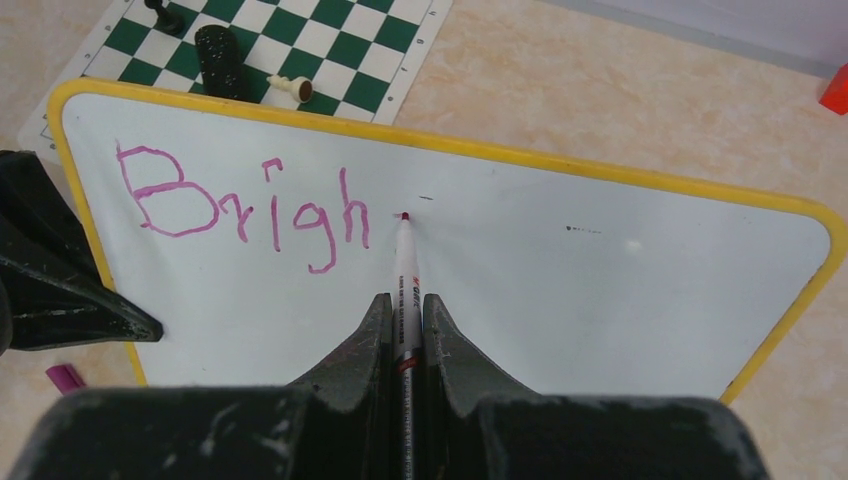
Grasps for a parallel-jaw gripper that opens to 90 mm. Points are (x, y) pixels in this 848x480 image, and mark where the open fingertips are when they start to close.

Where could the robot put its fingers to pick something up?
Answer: [[280, 108], [300, 71]]

